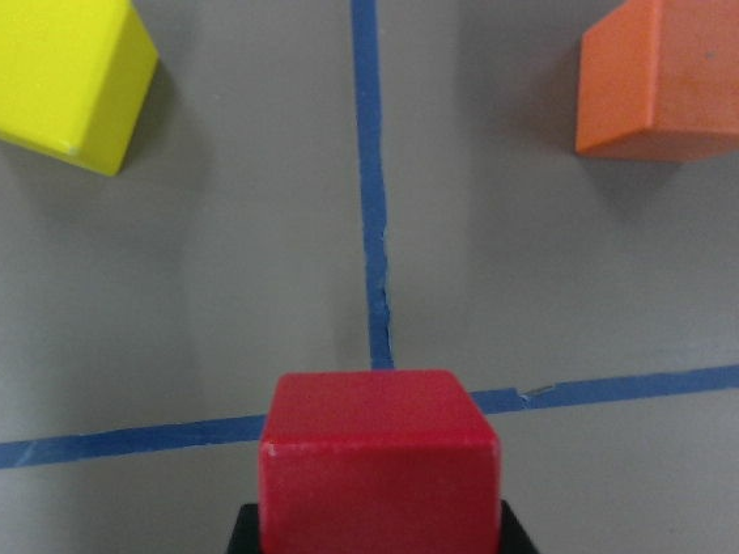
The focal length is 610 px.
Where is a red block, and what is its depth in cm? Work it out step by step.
Location: (379, 470)
Edges: (260, 499), (498, 499)
Apparent size = 498 − 260 = 238 px
Physical size ≈ 5.0 cm
Distance = focal length × physical size / apparent size = 610 × 5.0 / 238 = 12.8 cm
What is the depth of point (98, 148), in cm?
19.4
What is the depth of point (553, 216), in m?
0.243
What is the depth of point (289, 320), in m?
0.237
